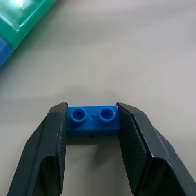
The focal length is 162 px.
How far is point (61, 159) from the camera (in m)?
0.074
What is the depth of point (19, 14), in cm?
11.7
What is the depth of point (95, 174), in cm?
9.0
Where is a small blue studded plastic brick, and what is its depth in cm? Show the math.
Position in the image: (92, 119)
Opposite edges: (67, 121), (119, 120)
Size in pixels = √((119 - 67)² + (121 - 120)²) = 52 px
Real size ≈ 3.2 cm
Distance = focal length · real size / size in pixels = 162 · 3.2 / 52 = 10.0 cm
